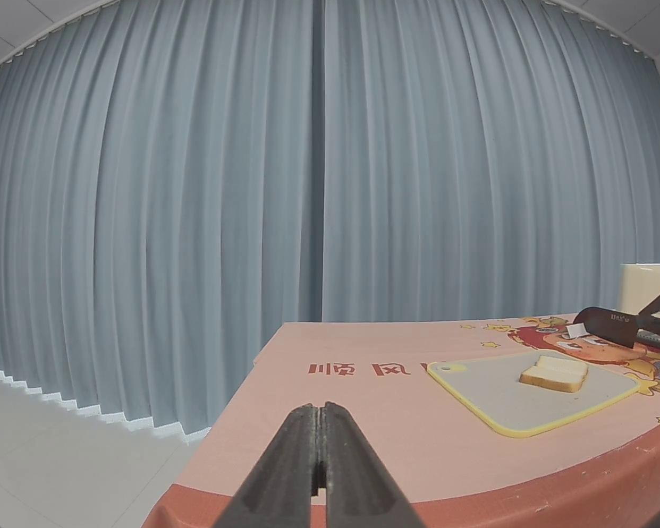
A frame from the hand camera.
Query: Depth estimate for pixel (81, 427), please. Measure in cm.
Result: I'd say 98.3 cm.
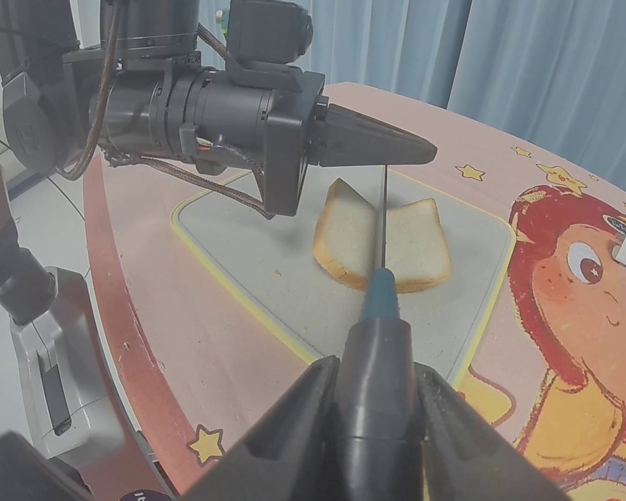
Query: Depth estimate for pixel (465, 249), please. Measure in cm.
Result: I'd say 18.1 cm.
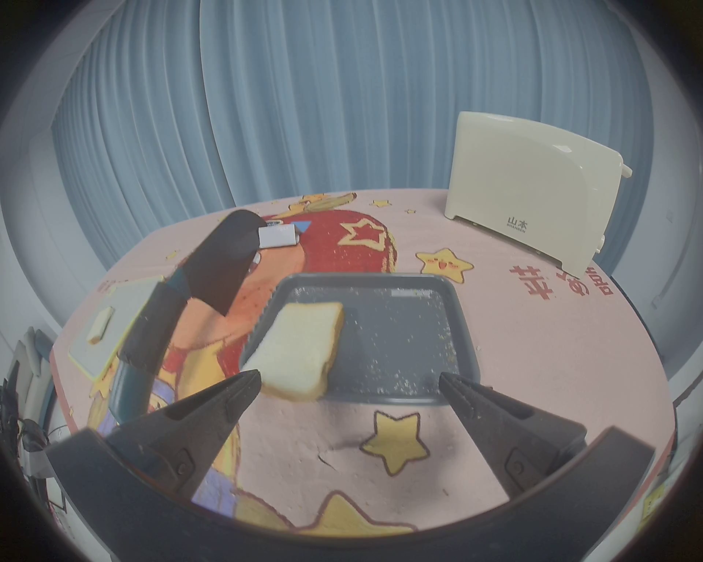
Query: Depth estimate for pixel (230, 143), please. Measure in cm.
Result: I'd say 70.6 cm.
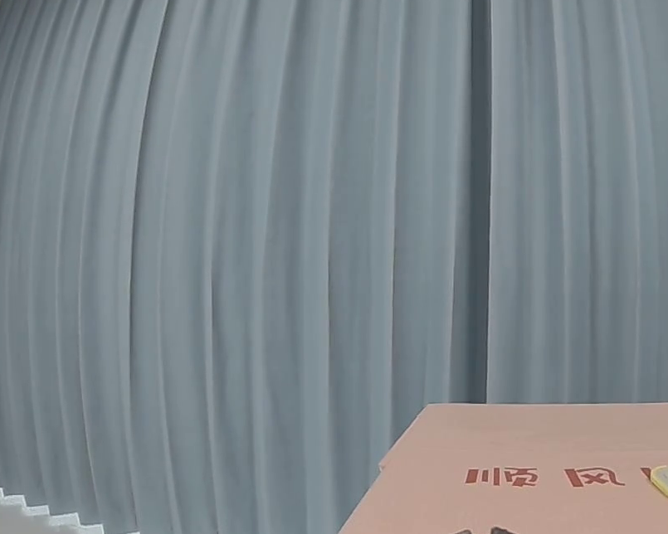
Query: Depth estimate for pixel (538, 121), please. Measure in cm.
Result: I'd say 113.6 cm.
